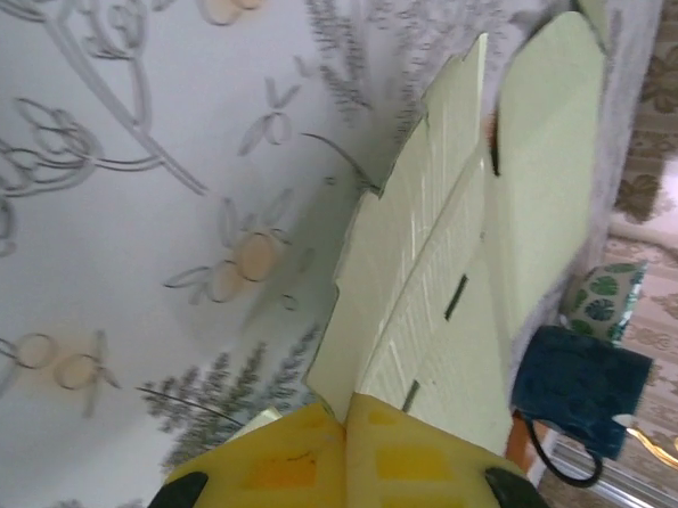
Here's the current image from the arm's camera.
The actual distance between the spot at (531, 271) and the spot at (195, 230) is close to 26.1 centimeters.
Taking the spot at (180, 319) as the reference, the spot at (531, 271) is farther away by 20.3 centimeters.
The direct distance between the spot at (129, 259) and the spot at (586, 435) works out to 37.6 centimeters.
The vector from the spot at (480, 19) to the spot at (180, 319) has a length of 14.4 centimeters.
